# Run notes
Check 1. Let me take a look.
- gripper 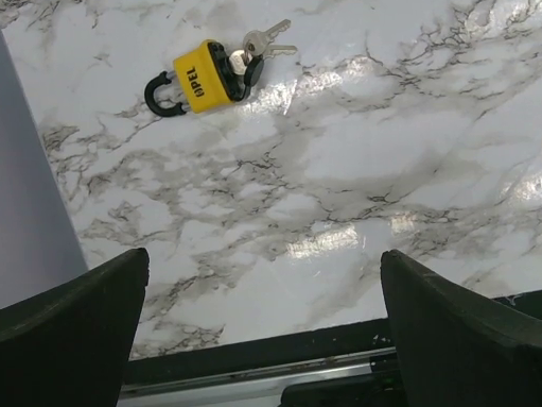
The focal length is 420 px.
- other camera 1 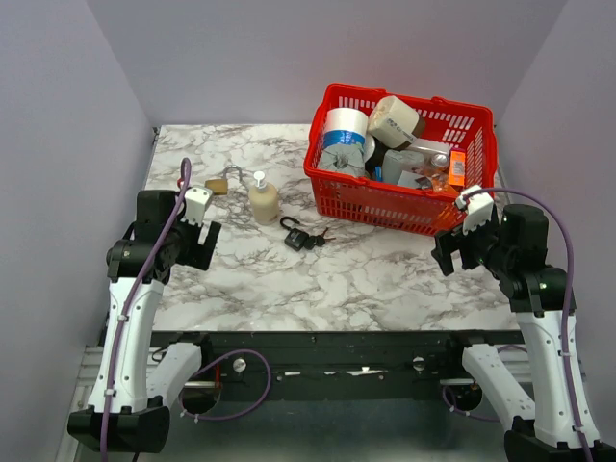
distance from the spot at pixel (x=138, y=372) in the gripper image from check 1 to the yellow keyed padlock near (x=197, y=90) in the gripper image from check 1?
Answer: 11.4 inches
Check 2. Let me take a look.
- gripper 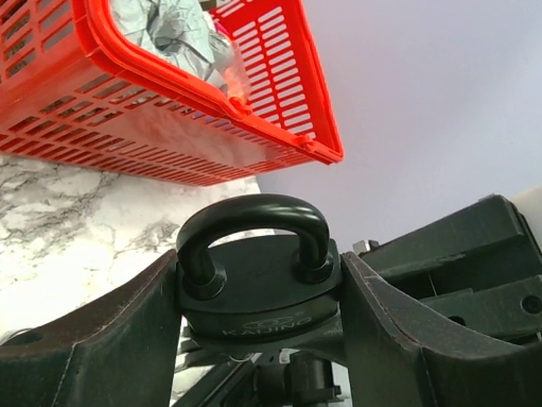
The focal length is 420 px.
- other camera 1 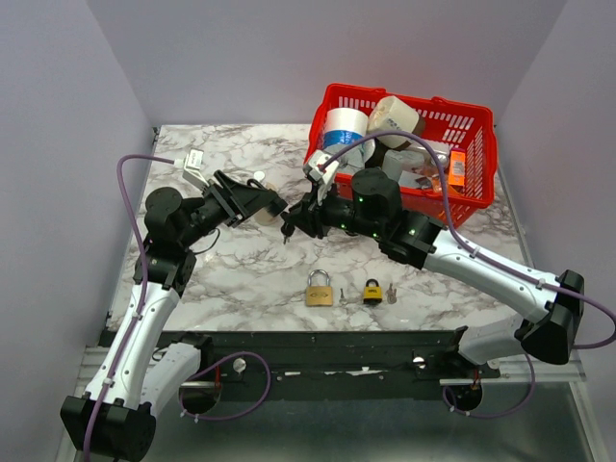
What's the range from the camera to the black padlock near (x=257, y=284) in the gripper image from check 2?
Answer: 4.8 inches
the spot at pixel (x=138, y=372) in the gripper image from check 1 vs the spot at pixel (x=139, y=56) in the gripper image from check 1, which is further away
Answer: the spot at pixel (x=138, y=372) in the gripper image from check 1
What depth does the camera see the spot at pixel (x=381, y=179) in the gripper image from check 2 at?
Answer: 32.5 inches
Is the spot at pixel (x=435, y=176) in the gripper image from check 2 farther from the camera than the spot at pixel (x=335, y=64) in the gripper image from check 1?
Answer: yep
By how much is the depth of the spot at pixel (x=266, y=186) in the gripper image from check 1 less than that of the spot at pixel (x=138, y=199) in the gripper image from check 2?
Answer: 8.6 inches
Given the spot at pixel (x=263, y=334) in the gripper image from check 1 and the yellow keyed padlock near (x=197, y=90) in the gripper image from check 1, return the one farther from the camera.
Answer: the spot at pixel (x=263, y=334) in the gripper image from check 1
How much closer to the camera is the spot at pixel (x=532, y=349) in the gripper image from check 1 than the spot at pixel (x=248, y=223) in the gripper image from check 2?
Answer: 1.6 inches
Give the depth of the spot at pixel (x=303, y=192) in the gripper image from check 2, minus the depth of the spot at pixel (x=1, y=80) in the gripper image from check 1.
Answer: 20.2 inches
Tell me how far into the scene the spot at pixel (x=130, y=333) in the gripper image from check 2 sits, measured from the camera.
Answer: 3.5 inches
